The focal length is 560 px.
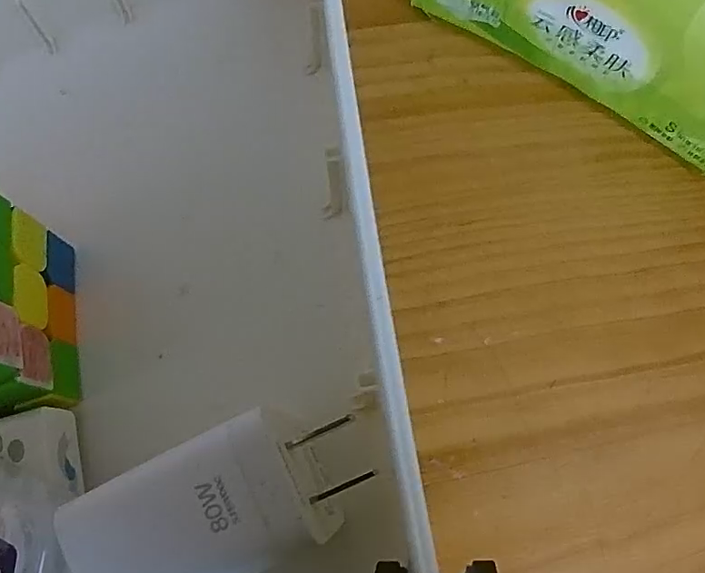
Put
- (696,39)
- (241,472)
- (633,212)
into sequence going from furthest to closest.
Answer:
1. (633,212)
2. (696,39)
3. (241,472)

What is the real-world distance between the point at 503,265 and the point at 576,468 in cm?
6.5

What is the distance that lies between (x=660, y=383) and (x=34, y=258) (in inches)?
7.70

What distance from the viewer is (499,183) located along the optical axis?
0.177 m

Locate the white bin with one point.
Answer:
[379, 301]

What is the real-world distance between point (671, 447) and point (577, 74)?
0.130 meters

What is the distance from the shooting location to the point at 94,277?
17.8cm

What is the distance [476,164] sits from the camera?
180mm

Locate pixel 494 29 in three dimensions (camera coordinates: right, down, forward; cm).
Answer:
(4.6, -9.5, 18.3)

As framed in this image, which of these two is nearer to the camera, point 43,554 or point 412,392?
point 43,554

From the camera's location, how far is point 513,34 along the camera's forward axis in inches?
7.04

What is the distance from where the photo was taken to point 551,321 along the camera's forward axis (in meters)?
0.162

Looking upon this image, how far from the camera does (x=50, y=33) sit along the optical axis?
0.206 m

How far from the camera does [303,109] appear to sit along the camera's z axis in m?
0.188

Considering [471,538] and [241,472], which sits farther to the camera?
[471,538]

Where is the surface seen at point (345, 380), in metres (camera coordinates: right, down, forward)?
(-0.002, 0.027, 0.158)

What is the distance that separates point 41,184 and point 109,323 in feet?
0.235

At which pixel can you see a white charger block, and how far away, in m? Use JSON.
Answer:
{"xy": [210, 518], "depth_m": 0.101}

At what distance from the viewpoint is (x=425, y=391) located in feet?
0.520
